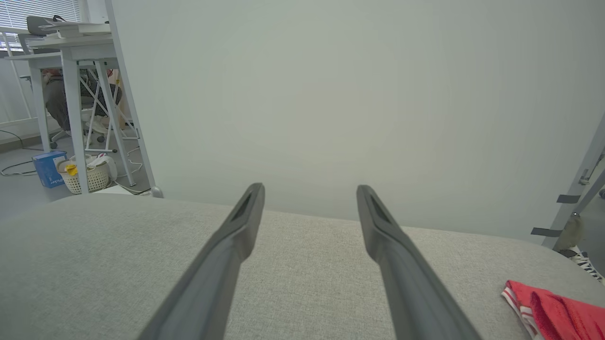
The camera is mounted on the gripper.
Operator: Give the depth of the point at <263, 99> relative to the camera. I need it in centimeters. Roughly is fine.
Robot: 56 centimeters
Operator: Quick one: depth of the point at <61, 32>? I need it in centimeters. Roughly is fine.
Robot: 71 centimeters
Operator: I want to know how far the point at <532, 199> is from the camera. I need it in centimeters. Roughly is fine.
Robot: 49 centimeters
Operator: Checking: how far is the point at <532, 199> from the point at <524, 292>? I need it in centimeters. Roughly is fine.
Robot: 35 centimeters
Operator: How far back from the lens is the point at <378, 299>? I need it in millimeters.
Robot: 259 millimeters
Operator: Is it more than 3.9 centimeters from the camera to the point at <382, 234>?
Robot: yes
